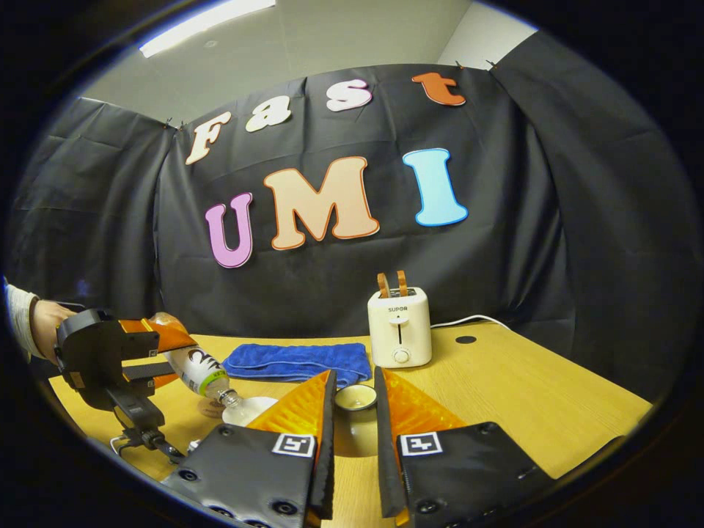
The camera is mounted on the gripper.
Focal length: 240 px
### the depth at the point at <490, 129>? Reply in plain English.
The distance from the camera to the point at <490, 129> comes out to 25.4in.

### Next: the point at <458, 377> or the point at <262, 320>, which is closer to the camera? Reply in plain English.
Of the point at <262, 320> and the point at <458, 377>, the one nearer the lens is the point at <458, 377>.

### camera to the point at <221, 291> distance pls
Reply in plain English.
The point at <221, 291> has a depth from the camera of 35.5in.

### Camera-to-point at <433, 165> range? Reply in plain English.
From the viewpoint of this photo, the point at <433, 165> is 29.2in away.

